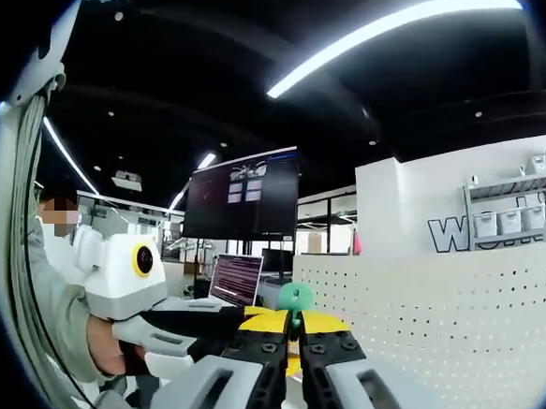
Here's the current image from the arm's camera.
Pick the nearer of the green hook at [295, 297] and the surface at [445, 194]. the green hook at [295, 297]
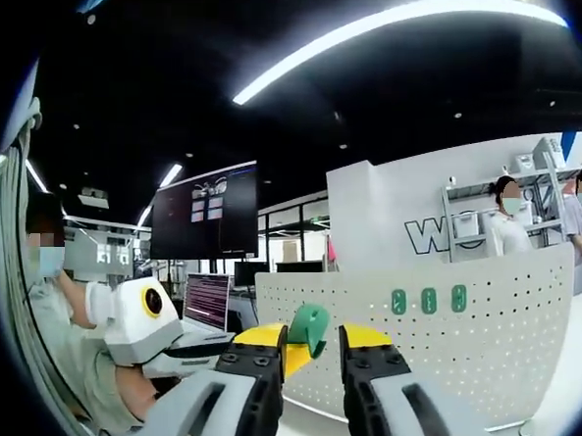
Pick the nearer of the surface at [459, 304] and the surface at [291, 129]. the surface at [459, 304]
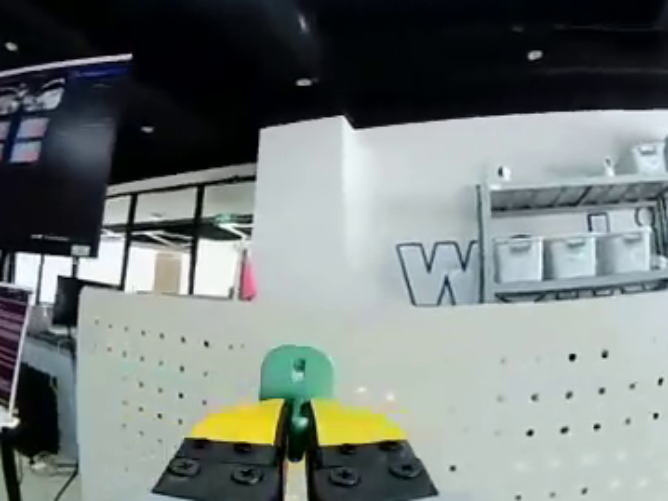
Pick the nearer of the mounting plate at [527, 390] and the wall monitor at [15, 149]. the mounting plate
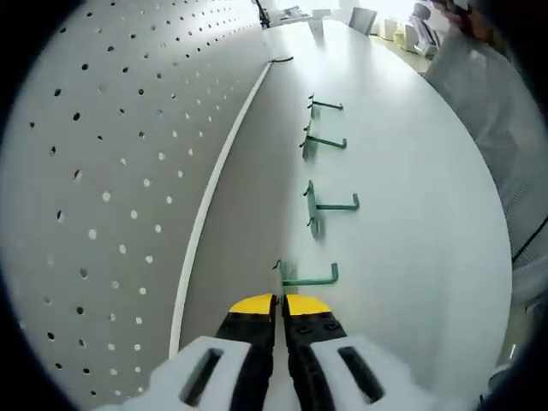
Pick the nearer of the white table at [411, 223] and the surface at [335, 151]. the white table at [411, 223]
